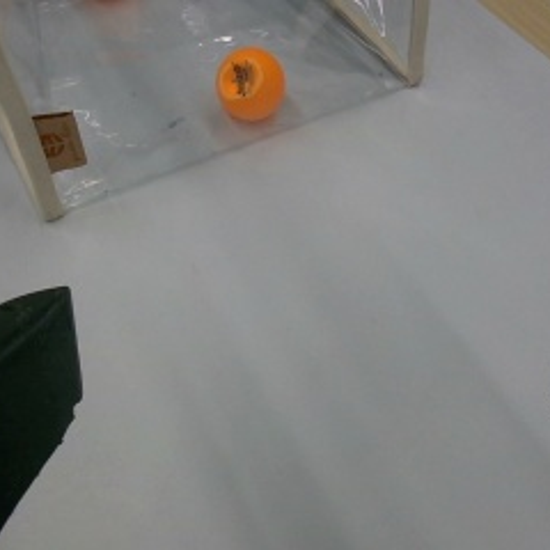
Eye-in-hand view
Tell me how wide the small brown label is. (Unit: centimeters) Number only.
1.6
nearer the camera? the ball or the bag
ball
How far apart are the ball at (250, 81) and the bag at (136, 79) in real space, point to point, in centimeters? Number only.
9.0
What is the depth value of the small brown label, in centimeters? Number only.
22.7
